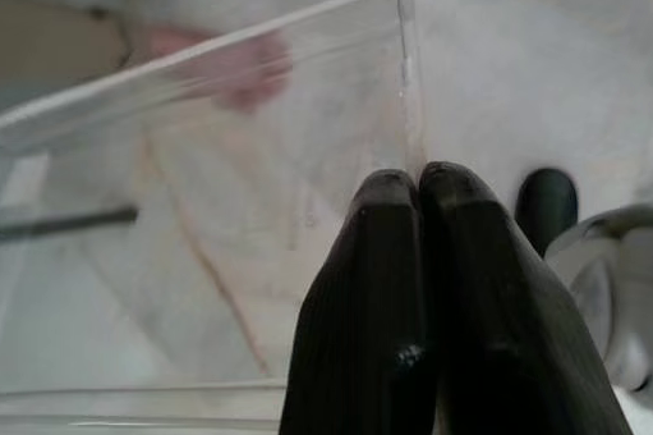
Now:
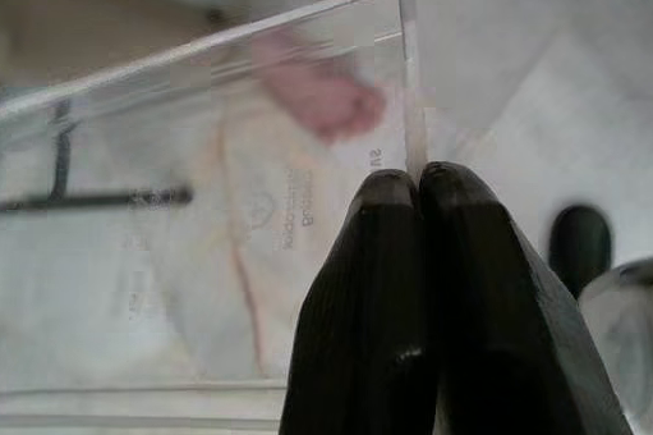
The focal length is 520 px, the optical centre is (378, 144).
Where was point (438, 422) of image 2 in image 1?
on the gripper
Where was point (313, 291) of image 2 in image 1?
on the gripper
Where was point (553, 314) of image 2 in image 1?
on the gripper
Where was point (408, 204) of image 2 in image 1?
on the gripper
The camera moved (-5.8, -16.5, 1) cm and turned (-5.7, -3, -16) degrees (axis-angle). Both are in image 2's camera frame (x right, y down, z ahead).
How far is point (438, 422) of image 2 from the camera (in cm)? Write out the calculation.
In image 1: it moves with the camera, so can't triangulate
Depth ≈ 6.5 cm
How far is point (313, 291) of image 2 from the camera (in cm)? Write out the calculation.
In image 1: it moves with the camera, so can't triangulate
Depth ≈ 6.8 cm
